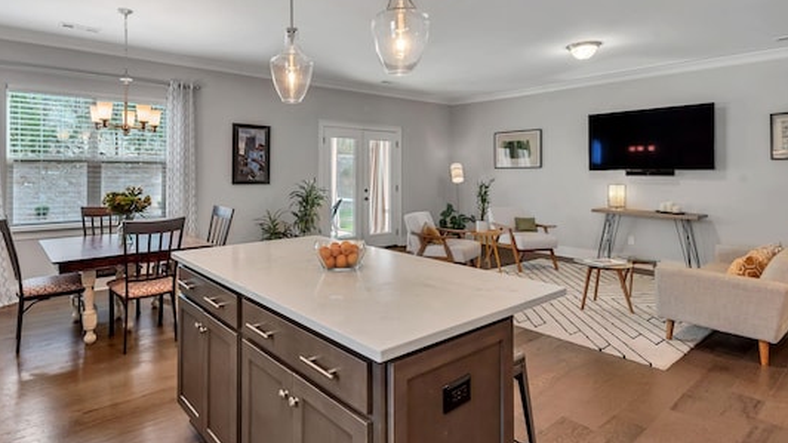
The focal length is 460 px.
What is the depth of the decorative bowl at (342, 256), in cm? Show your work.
Endpoints: (316, 252), (364, 252)
Real size ~ 20.9 cm
Size in the image = 364 - 316 = 48 px
Distance = focal length * real size / size in the image = 460 * 20.9 / 48 = 200.3 cm
